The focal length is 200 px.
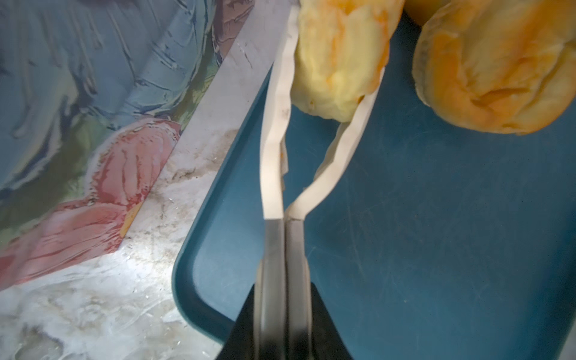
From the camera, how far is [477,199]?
0.15 metres

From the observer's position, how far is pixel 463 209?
0.491ft

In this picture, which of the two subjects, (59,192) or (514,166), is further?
(514,166)

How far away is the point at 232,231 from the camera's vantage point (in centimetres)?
15.0

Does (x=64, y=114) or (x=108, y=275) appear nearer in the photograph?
(x=64, y=114)

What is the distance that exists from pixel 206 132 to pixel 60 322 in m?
0.17

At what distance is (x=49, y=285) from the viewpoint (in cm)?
15.1

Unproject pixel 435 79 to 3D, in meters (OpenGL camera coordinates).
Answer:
(0.088, 0.054, -0.116)

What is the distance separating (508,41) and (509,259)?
0.14 m

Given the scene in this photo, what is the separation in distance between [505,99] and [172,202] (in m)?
0.22

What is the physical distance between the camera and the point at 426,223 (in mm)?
149

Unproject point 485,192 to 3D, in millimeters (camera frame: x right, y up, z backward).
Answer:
(151, -10, -150)

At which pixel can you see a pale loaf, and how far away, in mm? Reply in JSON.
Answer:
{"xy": [340, 81], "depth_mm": 86}

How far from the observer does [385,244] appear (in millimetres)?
148

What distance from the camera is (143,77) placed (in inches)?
3.86

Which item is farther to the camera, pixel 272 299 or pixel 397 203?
pixel 397 203

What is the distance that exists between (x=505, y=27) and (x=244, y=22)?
6.05 inches

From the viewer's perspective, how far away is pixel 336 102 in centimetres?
9.1
